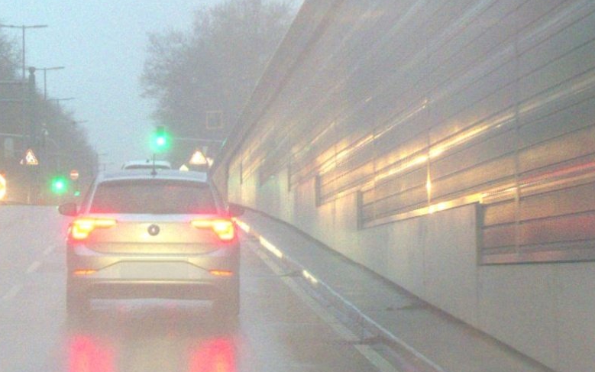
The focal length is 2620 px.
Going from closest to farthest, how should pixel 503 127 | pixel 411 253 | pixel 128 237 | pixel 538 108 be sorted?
pixel 538 108 < pixel 503 127 < pixel 128 237 < pixel 411 253

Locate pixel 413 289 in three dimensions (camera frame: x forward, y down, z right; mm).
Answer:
(28986, 1131, 1284)

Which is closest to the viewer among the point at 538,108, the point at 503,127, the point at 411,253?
the point at 538,108

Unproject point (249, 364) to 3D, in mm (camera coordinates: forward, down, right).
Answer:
(24420, 1657, -451)

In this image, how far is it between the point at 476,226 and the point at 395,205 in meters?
8.75

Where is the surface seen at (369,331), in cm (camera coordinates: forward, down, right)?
(2426, 134, 66)

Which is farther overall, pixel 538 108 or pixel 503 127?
pixel 503 127

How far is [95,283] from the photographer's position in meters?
24.3

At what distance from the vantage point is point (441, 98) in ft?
83.7

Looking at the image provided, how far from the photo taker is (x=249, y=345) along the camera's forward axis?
24.4 metres

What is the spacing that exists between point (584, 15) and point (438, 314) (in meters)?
8.28

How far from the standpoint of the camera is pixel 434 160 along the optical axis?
26505mm

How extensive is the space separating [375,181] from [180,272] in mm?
9824

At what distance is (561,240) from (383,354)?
402cm

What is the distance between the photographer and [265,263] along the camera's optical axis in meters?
24.4

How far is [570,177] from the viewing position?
57.0 feet

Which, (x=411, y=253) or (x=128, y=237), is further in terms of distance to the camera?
(x=411, y=253)

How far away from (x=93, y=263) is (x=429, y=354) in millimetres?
5159

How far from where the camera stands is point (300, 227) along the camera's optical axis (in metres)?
24.3

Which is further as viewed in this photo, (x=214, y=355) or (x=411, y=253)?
(x=411, y=253)

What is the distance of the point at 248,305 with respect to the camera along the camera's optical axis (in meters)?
24.5

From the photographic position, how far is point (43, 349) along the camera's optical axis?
79.6 ft

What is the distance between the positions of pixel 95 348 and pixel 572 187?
25.4 ft
